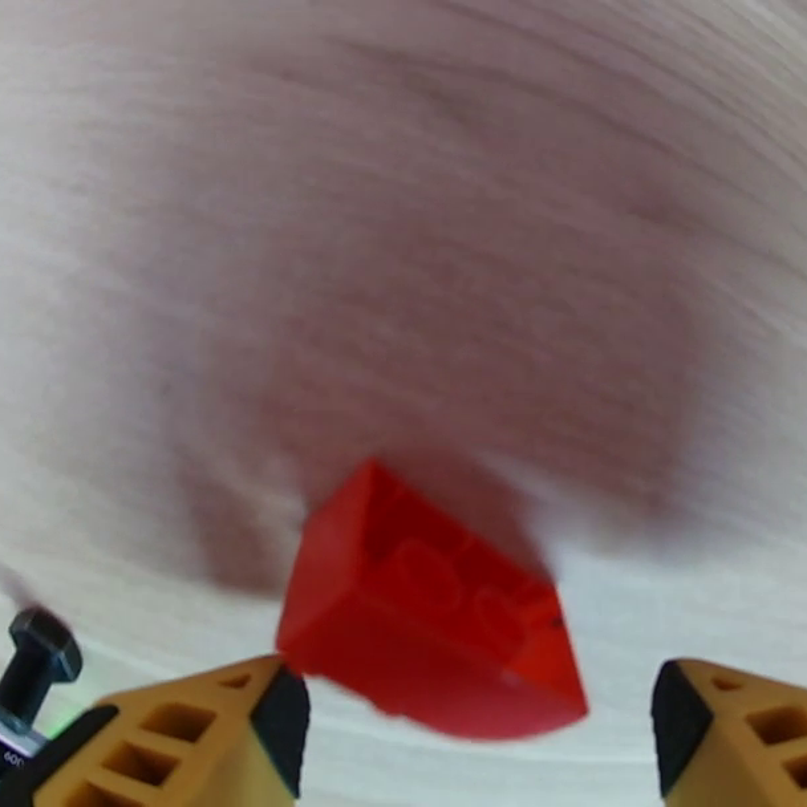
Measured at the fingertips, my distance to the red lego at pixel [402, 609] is 4 cm.
